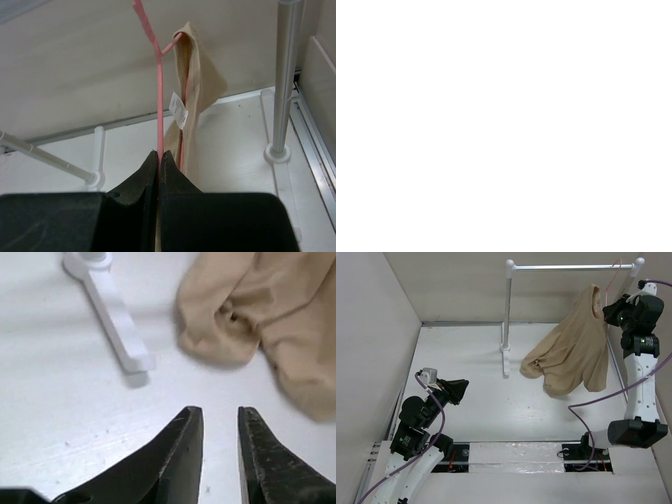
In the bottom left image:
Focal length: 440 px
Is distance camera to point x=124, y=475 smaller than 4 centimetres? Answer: no
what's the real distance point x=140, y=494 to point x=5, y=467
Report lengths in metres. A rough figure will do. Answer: 0.38 metres
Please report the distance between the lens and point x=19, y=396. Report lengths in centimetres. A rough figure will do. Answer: 47 centimetres
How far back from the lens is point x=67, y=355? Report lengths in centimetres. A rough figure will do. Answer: 52 centimetres
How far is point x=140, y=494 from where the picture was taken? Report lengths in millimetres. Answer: 77 millimetres
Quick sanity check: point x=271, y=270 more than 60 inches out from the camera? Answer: no
